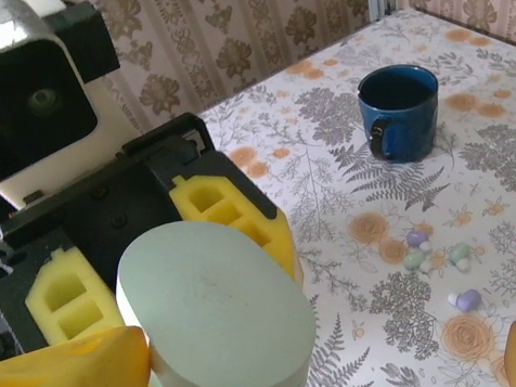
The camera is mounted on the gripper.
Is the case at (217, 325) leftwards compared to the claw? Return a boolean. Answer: True
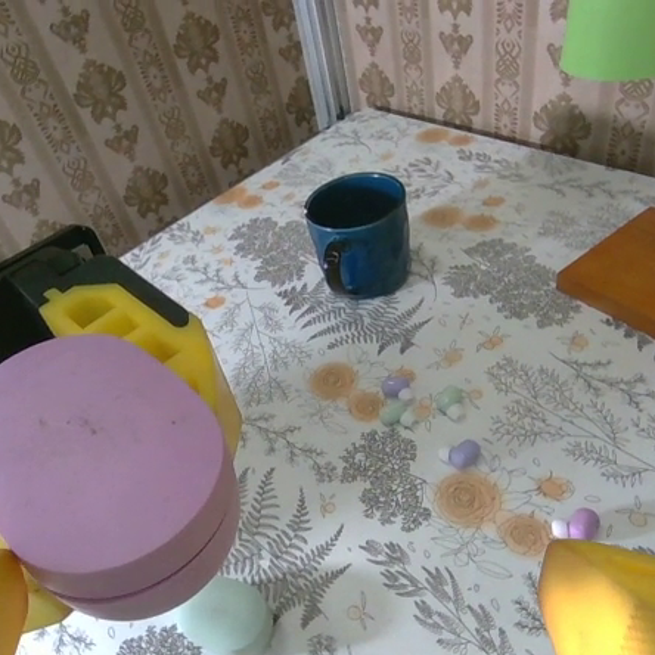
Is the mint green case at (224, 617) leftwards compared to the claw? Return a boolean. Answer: True
